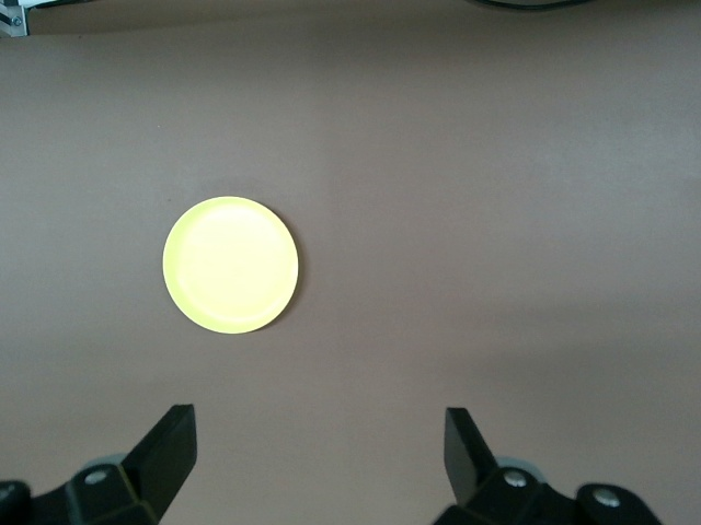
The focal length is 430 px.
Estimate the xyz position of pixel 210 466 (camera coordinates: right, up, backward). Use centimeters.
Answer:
(-20.3, -28.9, -59.9)

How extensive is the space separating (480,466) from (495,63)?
554mm

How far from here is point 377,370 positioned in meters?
0.577

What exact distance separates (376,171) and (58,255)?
1.516 ft

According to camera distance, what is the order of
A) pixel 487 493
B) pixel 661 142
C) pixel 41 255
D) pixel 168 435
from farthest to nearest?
pixel 41 255, pixel 661 142, pixel 168 435, pixel 487 493

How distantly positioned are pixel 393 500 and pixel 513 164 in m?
0.486

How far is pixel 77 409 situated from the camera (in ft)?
1.988

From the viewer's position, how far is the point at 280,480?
23.41 inches

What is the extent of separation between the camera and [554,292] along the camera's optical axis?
21.95 inches

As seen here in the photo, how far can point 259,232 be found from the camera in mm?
572

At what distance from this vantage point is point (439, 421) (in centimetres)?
57.6

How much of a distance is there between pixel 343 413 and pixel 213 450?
0.195 m

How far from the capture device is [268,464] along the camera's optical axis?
594 millimetres

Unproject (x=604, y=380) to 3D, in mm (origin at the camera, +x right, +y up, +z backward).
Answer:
(334, -155, -560)

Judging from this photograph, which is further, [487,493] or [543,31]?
[543,31]

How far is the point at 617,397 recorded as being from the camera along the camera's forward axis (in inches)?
22.05

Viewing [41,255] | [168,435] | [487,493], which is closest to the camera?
[487,493]

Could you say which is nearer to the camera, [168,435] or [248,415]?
[168,435]

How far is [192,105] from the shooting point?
57.1cm

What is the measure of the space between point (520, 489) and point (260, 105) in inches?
22.10

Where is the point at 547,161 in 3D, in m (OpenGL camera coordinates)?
(0.252, 0.134, -0.549)

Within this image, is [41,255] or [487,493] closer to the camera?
[487,493]

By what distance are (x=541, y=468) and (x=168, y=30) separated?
0.781 metres
